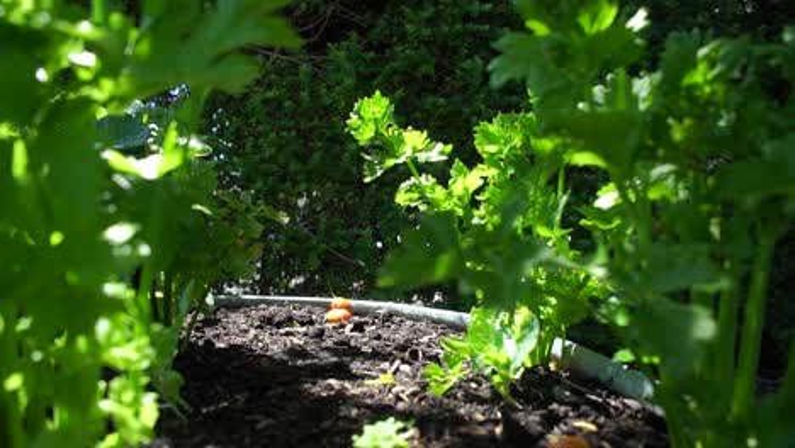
- So how far away from us is the plant stem near (753, 326) in this picture?
- 1.21 metres
